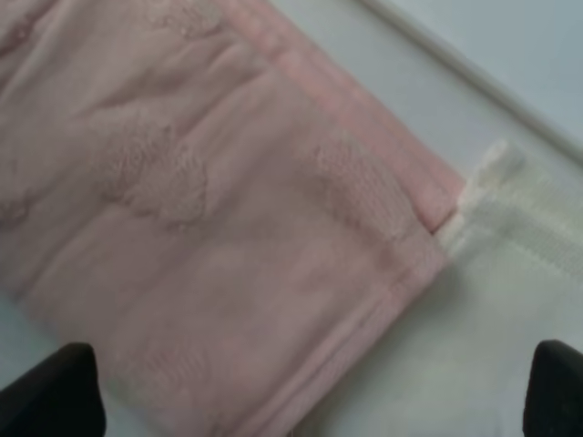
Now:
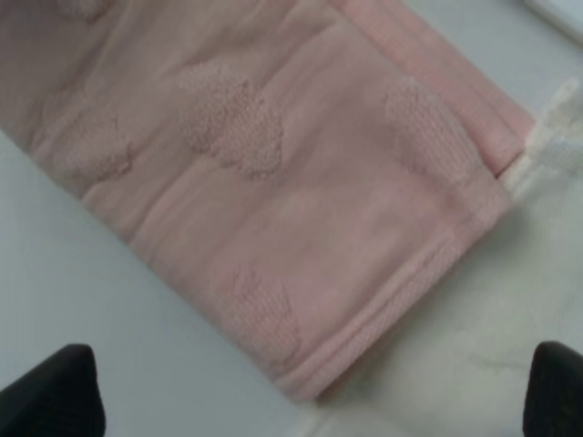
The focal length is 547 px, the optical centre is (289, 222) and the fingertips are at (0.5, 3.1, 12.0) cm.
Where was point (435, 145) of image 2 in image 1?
[370, 198]
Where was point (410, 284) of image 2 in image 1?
[345, 347]
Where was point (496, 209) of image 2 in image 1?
[434, 265]
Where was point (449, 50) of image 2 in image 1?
[378, 109]
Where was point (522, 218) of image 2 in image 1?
[457, 276]
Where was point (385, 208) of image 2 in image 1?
[317, 265]
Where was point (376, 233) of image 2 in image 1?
[307, 292]
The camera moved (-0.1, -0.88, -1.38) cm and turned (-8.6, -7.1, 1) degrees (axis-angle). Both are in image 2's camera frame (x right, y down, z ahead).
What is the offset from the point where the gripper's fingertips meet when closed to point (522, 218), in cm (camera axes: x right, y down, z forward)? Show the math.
Same point in image 1: (457, 276)
Lens distortion: small
With the camera's turn undone = (457, 276) rotated by (8.6, 7.1, -1) degrees = (534, 191)
Disparity in y = 191 - 218 = -27 px
Pixels from centre = 191 - 222 = -31 px
Depth = (focal length · move down - pixels from centre · move ahead) / disparity = (547 · (-0.88) - (-31) · (-1.38)) / (-27) = (-481.36 - 42.78) / (-27) = -524.14 / (-27) = 19.4 cm
Right of the camera ≈ 8.1 cm
Down from the camera ≈ -0.2 cm
Offset = (right, down, depth) - fingertips = (8.1, -0.2, 19.4) - (0.5, 3.1, 12.0) = (7.6, -3.3, 7.4) cm
Is that point where the fingertips would close? no
